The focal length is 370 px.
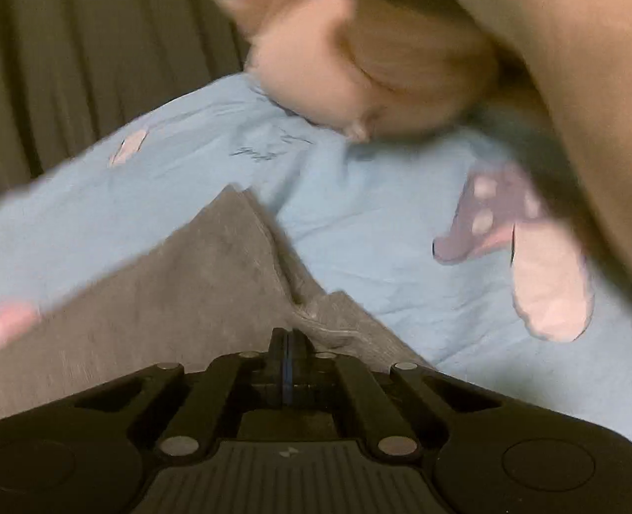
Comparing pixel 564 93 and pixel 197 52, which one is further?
pixel 197 52

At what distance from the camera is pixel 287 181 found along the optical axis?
0.813ft

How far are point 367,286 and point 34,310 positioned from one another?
0.212 m

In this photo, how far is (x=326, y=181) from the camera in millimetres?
253

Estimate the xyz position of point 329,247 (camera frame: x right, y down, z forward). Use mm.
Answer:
(8, -6, 206)

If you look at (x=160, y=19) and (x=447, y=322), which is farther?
(x=160, y=19)

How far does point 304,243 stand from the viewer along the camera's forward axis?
208mm

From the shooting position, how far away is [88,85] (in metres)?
0.852

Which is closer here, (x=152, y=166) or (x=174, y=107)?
(x=152, y=166)

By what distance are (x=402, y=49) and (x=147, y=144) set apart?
0.272m

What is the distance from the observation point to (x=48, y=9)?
655 millimetres

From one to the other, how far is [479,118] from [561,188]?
9.8cm

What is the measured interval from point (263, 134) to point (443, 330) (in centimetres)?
22.7

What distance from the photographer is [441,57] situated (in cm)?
22.5

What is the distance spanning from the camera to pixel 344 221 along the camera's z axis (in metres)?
0.223

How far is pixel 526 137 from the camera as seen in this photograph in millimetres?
248

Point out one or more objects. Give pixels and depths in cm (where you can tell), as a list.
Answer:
- pants (195,290)
- bunched grey cloth (324,316)
- sheet (383,222): 22.2 cm

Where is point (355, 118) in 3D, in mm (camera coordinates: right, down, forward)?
(32, -106, 270)
